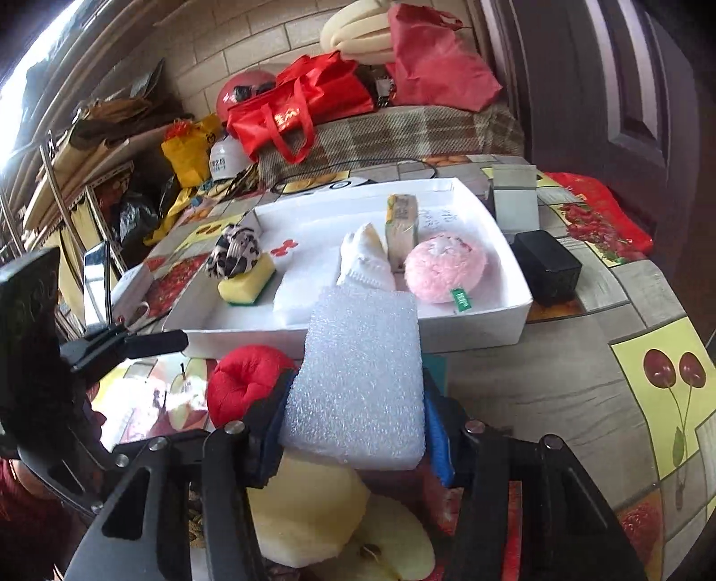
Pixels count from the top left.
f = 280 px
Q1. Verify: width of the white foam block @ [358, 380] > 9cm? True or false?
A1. False.

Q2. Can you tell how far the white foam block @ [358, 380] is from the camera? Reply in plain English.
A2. The depth of the white foam block @ [358, 380] is 10.4cm.

